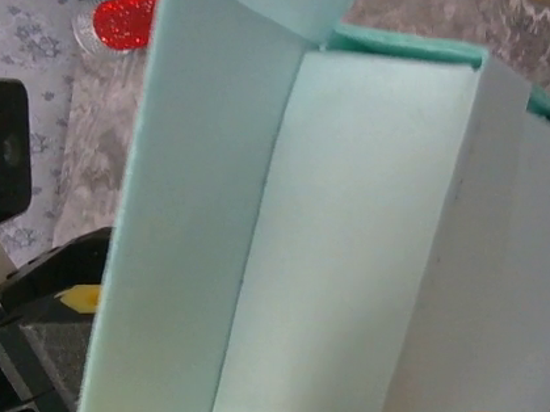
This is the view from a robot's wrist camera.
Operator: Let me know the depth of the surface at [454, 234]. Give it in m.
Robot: 0.088 m
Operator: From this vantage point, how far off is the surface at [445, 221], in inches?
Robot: 3.3 in
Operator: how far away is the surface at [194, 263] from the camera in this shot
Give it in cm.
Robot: 10.0 cm
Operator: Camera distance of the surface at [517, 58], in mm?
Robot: 184 mm
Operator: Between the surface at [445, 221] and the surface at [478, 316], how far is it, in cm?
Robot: 3.1 cm
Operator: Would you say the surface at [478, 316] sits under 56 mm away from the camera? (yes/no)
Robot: no
